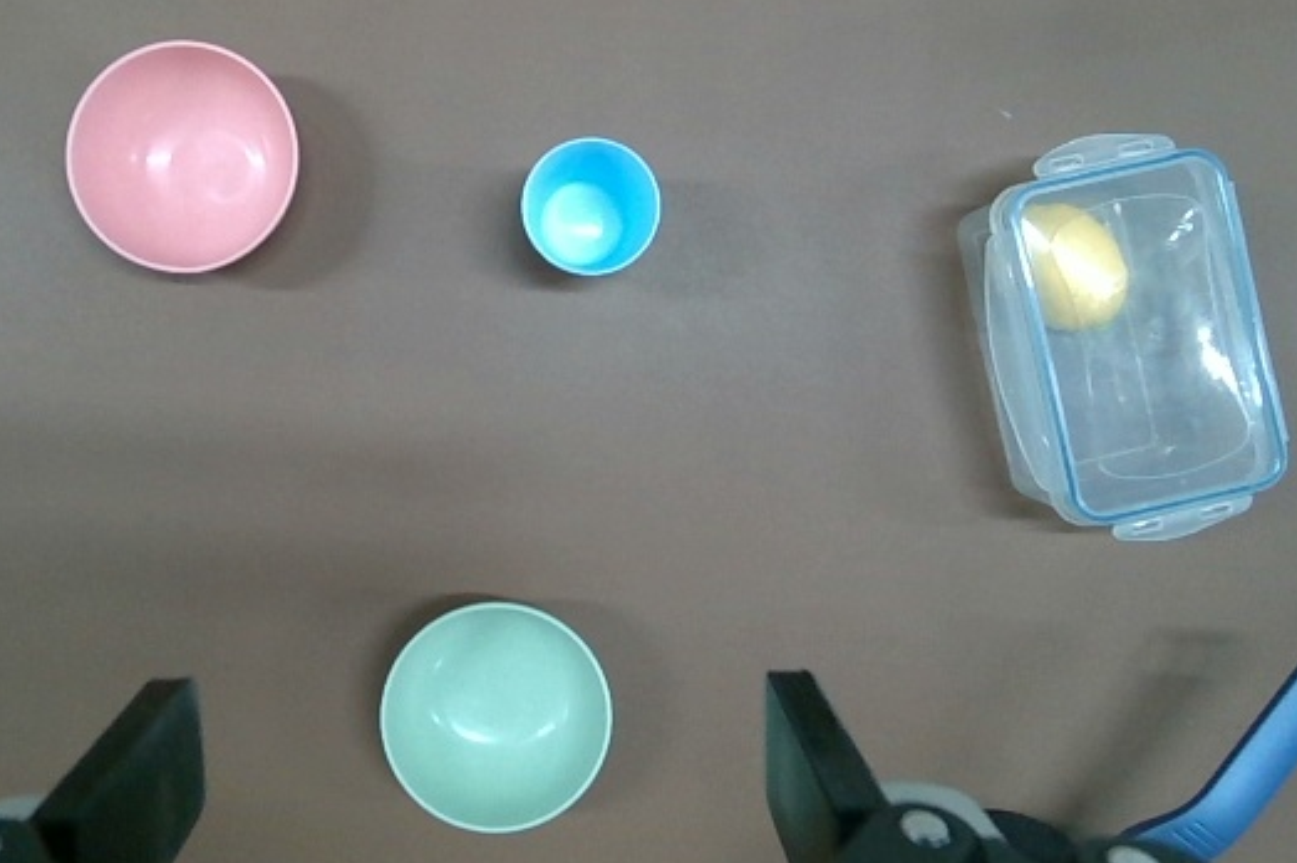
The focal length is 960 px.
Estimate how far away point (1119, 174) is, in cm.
56.5
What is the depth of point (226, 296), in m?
0.607
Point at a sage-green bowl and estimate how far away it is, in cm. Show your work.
Location: (494, 715)
Edge pixels: (415, 799), (580, 634)
Apparent span = sqrt((580 - 415)**2 + (799 - 634)**2) = 233 px
Real span ~ 13.7 cm
Depth = focal length * real span / apparent span = 960 * 13.7 / 233 = 56.4 cm
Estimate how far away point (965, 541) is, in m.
0.617
